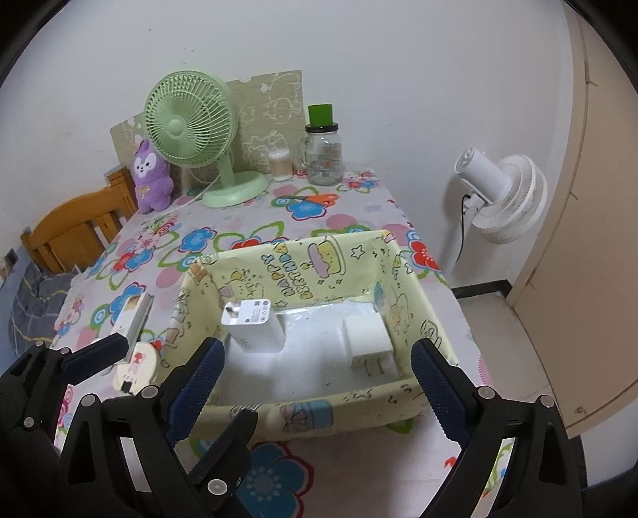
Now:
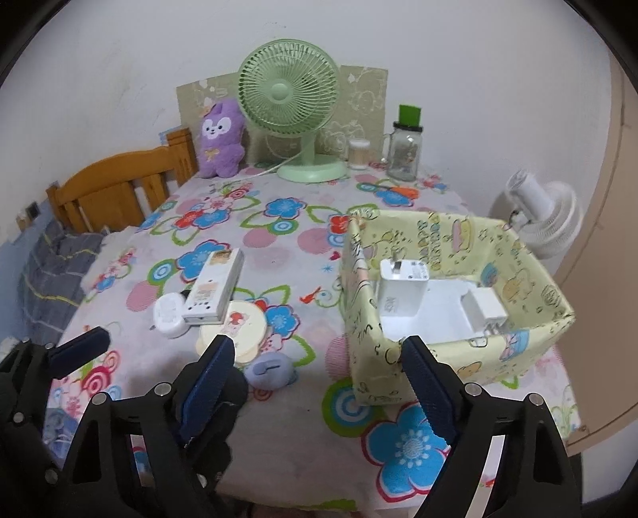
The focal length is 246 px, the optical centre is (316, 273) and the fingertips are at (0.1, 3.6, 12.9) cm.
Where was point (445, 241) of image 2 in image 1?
[305, 268]
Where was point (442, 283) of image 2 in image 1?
[322, 309]
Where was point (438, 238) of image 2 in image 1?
[295, 268]
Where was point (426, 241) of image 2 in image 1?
[279, 274]
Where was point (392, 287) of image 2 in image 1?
[233, 331]
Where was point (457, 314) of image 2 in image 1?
[332, 346]
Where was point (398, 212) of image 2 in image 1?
[236, 251]
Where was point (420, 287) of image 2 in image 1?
[266, 327]
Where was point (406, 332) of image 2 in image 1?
[264, 371]
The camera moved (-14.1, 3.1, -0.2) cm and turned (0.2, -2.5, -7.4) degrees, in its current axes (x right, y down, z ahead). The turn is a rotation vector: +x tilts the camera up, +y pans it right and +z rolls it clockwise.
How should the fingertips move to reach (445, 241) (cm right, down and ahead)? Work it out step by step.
Match in image 1: (305, 268)
Lens distortion: too large to triangulate
Depth ≈ 23.9 cm
Right of the camera ≈ 13.9 cm
Down from the camera ≈ -3.5 cm
From the fingertips = (right, down, depth) − fingertips = (13.9, -3.5, 23.9) − (0.1, 3.6, 12.9) = (13.8, -7.1, 11.0) cm
Would closing now pinch that exact spot? no
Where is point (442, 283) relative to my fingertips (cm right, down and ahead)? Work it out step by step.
Match in image 1: (322, 309)
Lens distortion: too large to triangulate
Depth ≈ 27.5 cm
Right of the camera ≈ 15.5 cm
Down from the camera ≈ 1.2 cm
From the fingertips = (right, down, depth) − fingertips = (15.5, 1.2, 27.5) − (0.1, 3.6, 12.9) = (15.4, -2.4, 14.6) cm
Would closing now pinch that exact spot? no
